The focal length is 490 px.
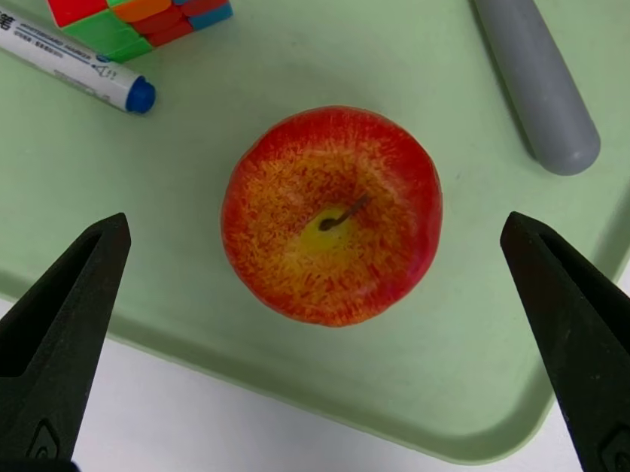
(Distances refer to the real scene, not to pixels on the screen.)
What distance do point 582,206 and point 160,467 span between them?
0.776 feet

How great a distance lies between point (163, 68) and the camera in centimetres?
20.8

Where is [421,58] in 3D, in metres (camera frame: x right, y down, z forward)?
(0.045, -0.076, 0.216)

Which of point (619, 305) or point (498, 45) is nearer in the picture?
point (619, 305)

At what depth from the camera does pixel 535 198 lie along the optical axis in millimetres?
229

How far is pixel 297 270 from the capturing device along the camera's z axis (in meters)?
0.157

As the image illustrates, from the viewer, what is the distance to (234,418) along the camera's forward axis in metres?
0.234

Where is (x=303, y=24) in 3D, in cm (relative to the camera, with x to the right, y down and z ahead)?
(-0.5, -9.0, 21.0)

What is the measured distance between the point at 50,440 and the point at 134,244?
0.155 metres

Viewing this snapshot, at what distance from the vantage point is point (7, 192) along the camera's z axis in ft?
0.691

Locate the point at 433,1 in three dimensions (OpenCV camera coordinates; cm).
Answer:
(4.9, -9.9, 21.3)

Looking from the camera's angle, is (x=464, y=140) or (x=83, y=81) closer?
(x=83, y=81)

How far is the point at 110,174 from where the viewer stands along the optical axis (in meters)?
0.213

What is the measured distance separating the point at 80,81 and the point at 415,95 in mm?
142

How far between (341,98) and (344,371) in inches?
4.98

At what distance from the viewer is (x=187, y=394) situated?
0.231m

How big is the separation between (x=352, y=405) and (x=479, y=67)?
6.49 inches

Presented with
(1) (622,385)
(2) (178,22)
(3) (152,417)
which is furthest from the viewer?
(3) (152,417)

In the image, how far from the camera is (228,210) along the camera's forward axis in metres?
0.158

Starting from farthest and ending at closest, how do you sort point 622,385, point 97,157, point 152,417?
point 152,417 → point 97,157 → point 622,385

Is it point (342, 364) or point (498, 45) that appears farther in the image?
point (342, 364)

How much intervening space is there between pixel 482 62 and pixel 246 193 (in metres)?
0.129

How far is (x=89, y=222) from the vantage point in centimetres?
21.5
